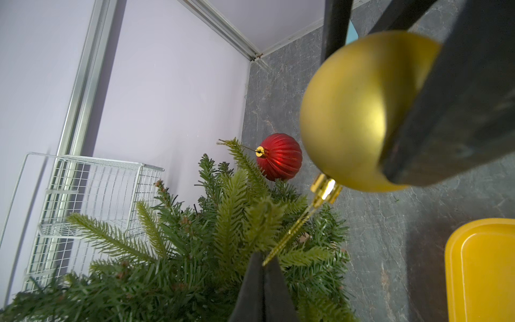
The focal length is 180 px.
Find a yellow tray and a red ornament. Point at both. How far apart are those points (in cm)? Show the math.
Yellow tray: at (467, 264), depth ≈ 23.0 cm
Red ornament: at (279, 152), depth ≈ 20.5 cm
Gap across the image ≈ 27.7 cm
Depth gap = 23.0 - 20.5 = 2.5 cm
Straight-line distance = sqrt(gap across the image^2 + depth gap^2) = sqrt(27.7^2 + 2.5^2) = 27.8 cm
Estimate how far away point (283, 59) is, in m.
0.55
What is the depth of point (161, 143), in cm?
46.5
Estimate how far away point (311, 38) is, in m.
0.49
